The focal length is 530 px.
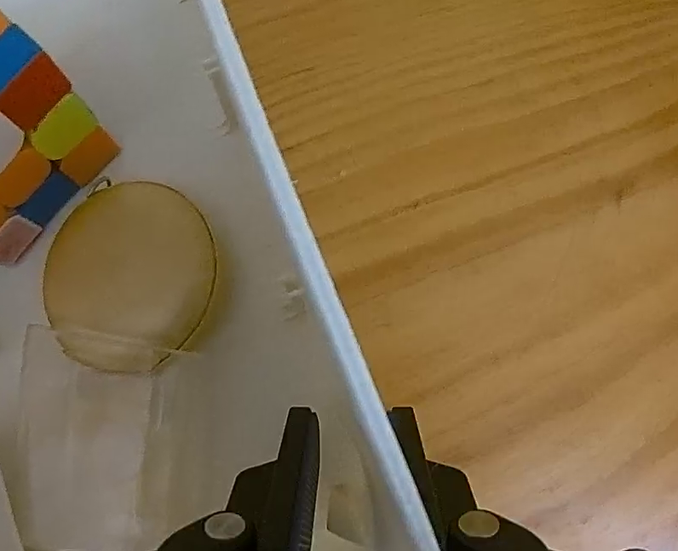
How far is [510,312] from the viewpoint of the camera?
184mm

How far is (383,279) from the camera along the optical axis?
18.8cm

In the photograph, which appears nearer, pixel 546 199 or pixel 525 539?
pixel 525 539

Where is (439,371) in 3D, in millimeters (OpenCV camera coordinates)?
(36, 34, 182)

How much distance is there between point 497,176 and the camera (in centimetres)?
19.3

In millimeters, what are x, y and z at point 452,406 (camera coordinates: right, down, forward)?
(40, 46, 180)

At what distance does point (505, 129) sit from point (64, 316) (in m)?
0.173

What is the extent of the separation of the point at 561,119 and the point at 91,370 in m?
0.197

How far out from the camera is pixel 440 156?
0.195m

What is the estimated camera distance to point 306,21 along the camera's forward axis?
8.18 inches

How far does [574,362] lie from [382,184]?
98mm

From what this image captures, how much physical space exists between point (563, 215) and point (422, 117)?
0.219ft

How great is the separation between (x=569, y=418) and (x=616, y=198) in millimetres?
90

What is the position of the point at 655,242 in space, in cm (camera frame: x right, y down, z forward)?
(12.9, -1.4, 18.7)

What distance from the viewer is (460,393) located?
0.180 meters

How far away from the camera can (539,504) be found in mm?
173

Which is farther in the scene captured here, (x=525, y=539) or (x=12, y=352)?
(x=12, y=352)

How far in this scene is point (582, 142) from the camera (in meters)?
0.195

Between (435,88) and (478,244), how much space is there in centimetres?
6.6

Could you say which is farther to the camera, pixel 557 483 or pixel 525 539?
pixel 557 483

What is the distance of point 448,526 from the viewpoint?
73mm
